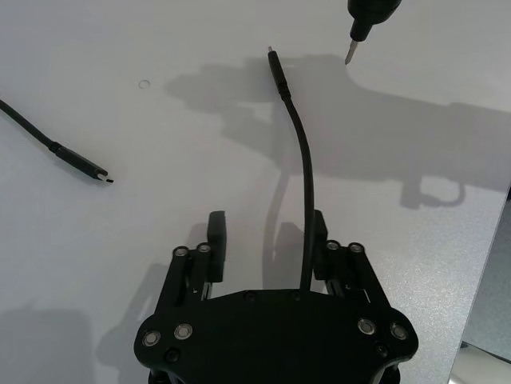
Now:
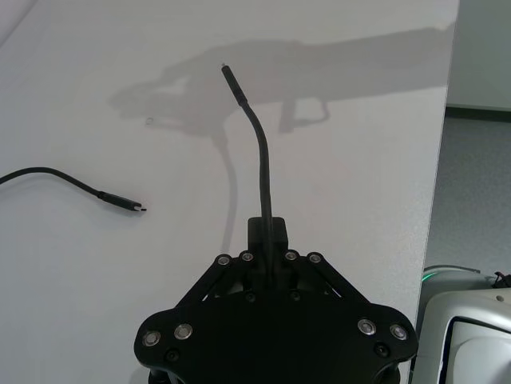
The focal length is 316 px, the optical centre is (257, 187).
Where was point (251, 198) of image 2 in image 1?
[251, 210]
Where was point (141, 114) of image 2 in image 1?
[141, 57]
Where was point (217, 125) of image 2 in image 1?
[232, 101]
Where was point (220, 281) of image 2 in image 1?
on the gripper
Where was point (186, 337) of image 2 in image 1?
on the gripper
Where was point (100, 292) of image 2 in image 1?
[15, 281]
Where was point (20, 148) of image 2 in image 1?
out of view
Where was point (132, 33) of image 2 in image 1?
out of view
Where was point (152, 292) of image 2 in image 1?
[88, 301]
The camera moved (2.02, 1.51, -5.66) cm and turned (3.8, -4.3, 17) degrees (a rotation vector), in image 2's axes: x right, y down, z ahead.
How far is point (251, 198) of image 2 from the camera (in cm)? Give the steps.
Same point in image 1: (251, 210)
Lens distortion: small
Corrected for the turn = (251, 210) rotated by (-3.8, 4.3, -17) degrees = (285, 228)
Disparity in x = 285 - 251 = 34 px
Pixels from centre = 285 - 257 = 28 px
Depth = (focal length · move right - pixels from centre · move ahead) / disparity = (316 · 2.02 - 28 · (-5.66)) / 34 = (638.32 - (-158.48)) / 34 = 796.8 / 34 = 23.4 cm
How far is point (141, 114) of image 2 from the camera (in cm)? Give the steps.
Same point in image 1: (141, 57)
Lens distortion: small
Corrected for the turn = (141, 57) rotated by (-3.8, 4.3, -17) degrees = (141, 118)
Disparity in y = 118 - 114 = 4 px, too small to triangulate
Depth by eye ≈ 30.4 cm
